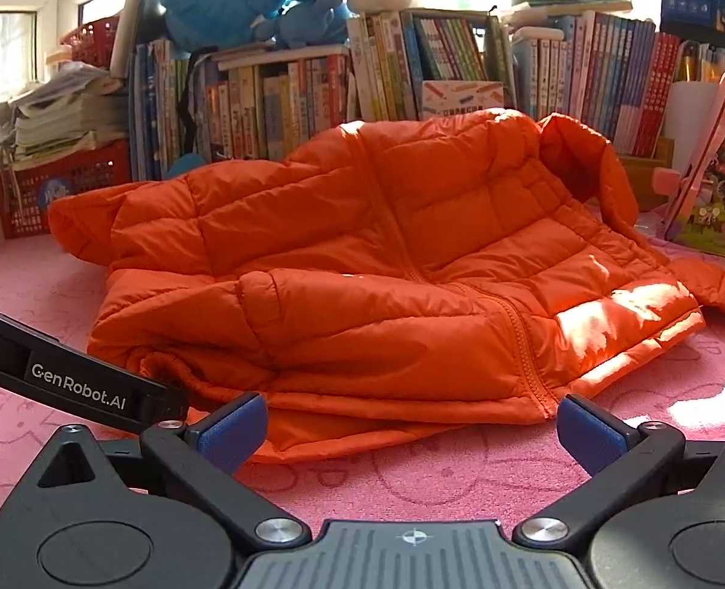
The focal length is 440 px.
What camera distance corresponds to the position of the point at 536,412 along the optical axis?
0.738ft

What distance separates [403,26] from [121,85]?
1.538 feet

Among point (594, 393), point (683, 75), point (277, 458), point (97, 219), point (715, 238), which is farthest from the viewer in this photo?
point (683, 75)

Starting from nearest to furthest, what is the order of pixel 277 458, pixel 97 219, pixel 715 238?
1. pixel 277 458
2. pixel 97 219
3. pixel 715 238

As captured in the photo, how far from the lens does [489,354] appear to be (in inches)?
9.38

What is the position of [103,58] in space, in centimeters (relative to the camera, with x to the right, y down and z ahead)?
(-46.3, -39.9, 61.4)

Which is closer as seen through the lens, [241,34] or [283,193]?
[283,193]

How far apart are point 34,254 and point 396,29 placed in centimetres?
67.6

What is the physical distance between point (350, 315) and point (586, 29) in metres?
0.610

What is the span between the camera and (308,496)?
199 mm

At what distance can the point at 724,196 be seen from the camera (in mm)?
418

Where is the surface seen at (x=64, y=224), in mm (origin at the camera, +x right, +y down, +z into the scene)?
(-318, -72, 401)

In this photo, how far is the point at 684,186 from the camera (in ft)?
1.499

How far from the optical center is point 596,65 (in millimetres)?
564

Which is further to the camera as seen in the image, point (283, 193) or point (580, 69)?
point (580, 69)

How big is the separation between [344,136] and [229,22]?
40.8 centimetres

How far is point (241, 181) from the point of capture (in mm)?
367

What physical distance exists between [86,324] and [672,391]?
0.472 m

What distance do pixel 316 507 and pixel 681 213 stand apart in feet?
1.750

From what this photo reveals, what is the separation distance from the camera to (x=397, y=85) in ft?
2.151

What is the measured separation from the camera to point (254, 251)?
1.176 feet

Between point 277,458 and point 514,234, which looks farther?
point 514,234

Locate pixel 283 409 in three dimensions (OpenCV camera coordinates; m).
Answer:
(-0.042, 0.061, 0.232)
